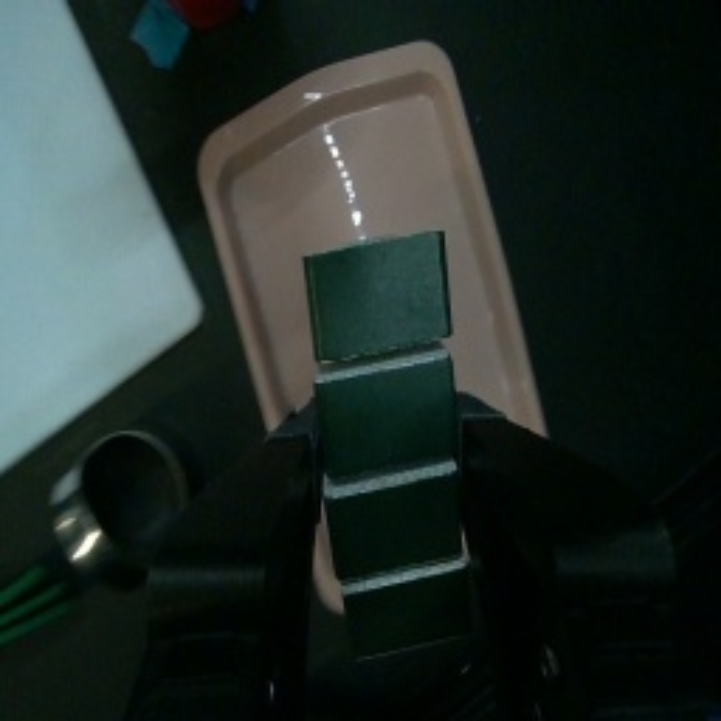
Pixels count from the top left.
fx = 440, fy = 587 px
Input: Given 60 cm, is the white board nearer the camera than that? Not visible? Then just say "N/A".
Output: Yes
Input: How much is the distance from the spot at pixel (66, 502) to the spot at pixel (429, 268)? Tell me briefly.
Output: Roughly 22.5 cm in a straight line.
